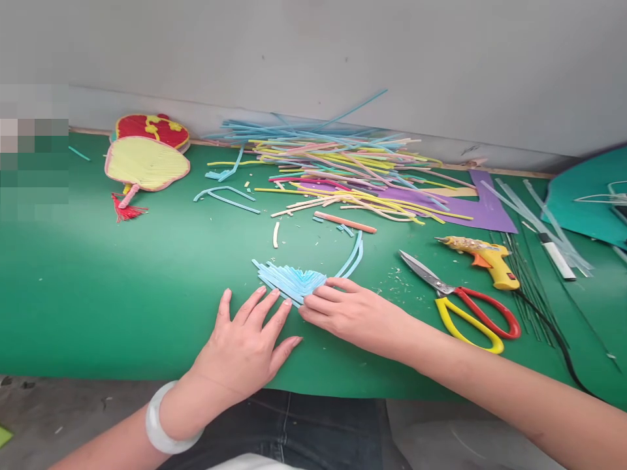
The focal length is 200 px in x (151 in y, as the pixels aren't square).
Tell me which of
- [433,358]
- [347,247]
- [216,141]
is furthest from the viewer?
[216,141]

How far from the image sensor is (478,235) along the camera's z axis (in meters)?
0.47

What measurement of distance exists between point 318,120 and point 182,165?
325 millimetres

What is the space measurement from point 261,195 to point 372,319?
330 millimetres

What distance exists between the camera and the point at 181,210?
1.151 ft

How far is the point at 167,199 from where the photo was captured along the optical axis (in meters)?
0.36

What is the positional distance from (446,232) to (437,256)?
0.272 feet

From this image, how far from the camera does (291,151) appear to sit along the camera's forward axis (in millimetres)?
441

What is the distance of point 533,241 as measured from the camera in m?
0.49

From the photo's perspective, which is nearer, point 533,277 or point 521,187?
point 533,277

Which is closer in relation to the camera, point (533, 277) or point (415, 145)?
point (533, 277)

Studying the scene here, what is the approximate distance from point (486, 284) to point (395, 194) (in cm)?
27.0

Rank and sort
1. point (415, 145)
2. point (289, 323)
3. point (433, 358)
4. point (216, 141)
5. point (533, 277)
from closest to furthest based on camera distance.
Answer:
1. point (433, 358)
2. point (289, 323)
3. point (533, 277)
4. point (216, 141)
5. point (415, 145)

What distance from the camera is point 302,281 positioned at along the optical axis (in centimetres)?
31.4

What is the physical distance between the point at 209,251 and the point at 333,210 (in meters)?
0.26

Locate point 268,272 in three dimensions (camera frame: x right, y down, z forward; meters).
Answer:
(-0.072, 0.079, 0.310)

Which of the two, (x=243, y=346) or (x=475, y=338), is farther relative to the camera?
(x=475, y=338)

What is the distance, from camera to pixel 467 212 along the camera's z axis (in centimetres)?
49.8

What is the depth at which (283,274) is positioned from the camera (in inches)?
12.38

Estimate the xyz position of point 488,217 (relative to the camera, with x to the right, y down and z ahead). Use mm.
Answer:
(357, -47, 501)

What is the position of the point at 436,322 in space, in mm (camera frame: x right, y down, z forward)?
(176, 172, 334)

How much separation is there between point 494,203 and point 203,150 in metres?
0.69

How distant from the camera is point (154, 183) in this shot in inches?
14.16
